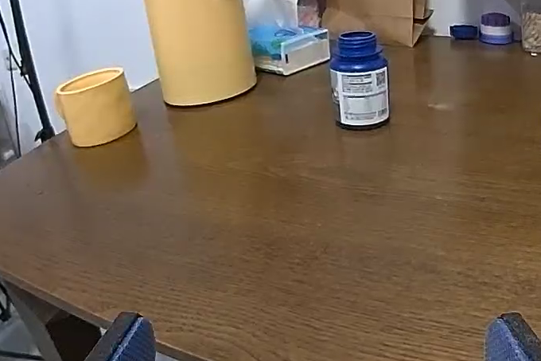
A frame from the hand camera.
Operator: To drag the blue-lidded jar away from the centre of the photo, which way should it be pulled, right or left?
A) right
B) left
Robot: A
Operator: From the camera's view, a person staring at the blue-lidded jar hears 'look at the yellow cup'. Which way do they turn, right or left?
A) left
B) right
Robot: A
